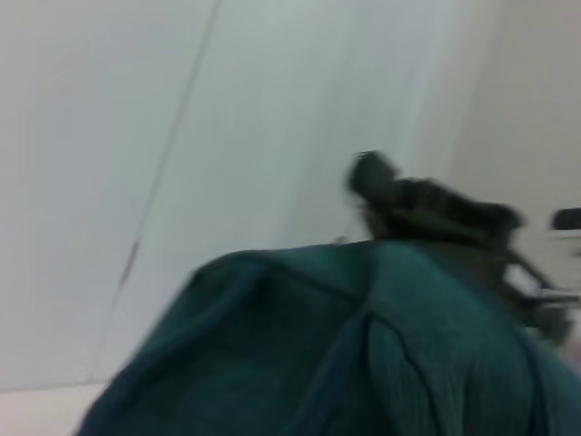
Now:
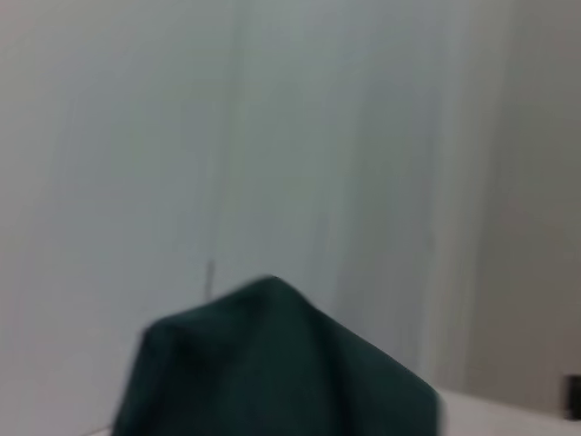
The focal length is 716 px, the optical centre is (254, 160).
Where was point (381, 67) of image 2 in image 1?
[346, 100]
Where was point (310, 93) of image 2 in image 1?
[273, 99]
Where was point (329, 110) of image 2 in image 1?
[287, 123]
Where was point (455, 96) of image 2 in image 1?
[406, 157]
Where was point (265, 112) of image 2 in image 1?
[224, 100]
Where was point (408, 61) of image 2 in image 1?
[372, 104]
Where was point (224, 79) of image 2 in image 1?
[191, 47]
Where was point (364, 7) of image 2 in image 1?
[346, 32]
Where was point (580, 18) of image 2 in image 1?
[538, 116]
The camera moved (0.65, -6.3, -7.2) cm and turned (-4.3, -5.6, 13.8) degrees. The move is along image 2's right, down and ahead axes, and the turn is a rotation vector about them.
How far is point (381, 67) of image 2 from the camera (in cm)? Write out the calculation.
Same point in image 1: (346, 100)
Lens distortion: small
Without the rotation = (346, 100) rotated by (4.3, 5.6, -13.8) degrees = (395, 15)
Disparity in y = 15 - 67 = -52 px
Pixels from centre = 15 - 160 = -145 px
Depth = (focal length * move down - pixels from centre * move ahead) / disparity = (716 * (-6.3) - (-145) * (-7.2)) / (-52) = (-4510.8 - 1044) / (-52) = -5554.8 / (-52) = 106.8 cm
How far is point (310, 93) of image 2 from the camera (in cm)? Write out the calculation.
Same point in image 1: (273, 99)
Lens distortion: small
Without the rotation = (273, 99) rotated by (4.3, 5.6, -13.8) degrees = (321, 33)
Disparity in y = 33 - 93 = -60 px
Pixels from centre = 33 - 160 = -127 px
Depth = (focal length * move down - pixels from centre * move ahead) / disparity = (716 * (-6.3) - (-127) * (-7.2)) / (-60) = (-4510.8 - 914.4) / (-60) = -5425.2 / (-60) = 90.4 cm
